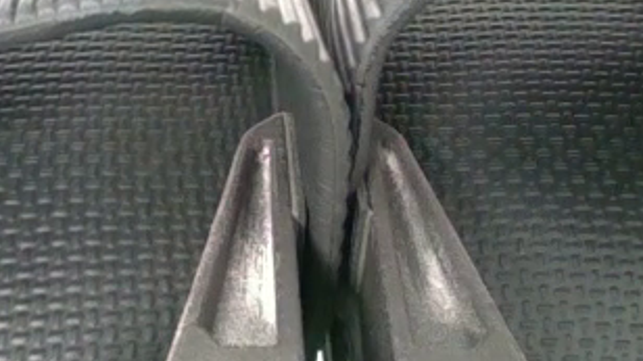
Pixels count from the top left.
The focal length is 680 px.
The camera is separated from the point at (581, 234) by 14.2 centimetres.
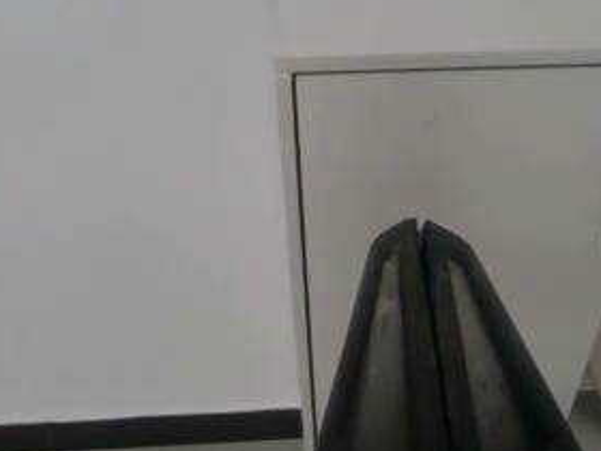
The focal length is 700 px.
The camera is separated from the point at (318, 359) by 60.9 centimetres.
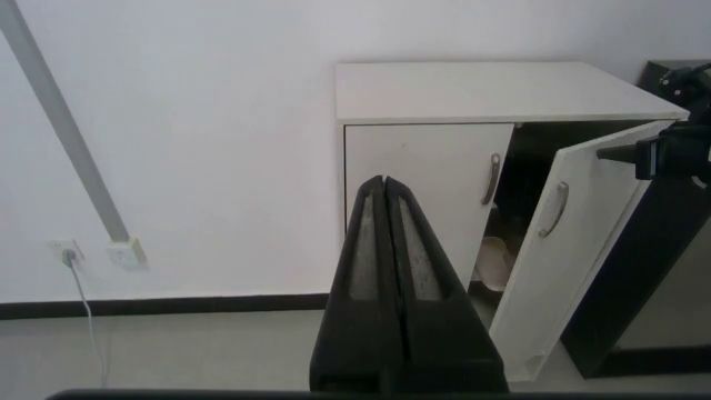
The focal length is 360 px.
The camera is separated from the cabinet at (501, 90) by 63.6 centimetres.
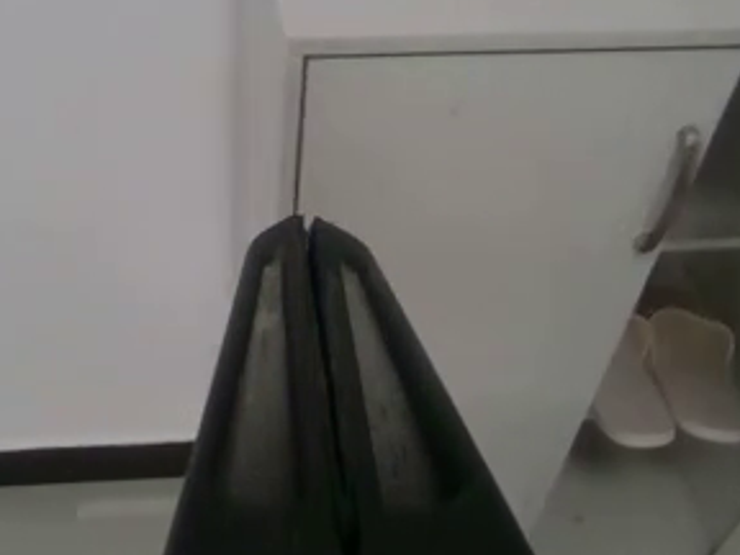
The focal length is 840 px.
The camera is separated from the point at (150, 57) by 77.2 centimetres.
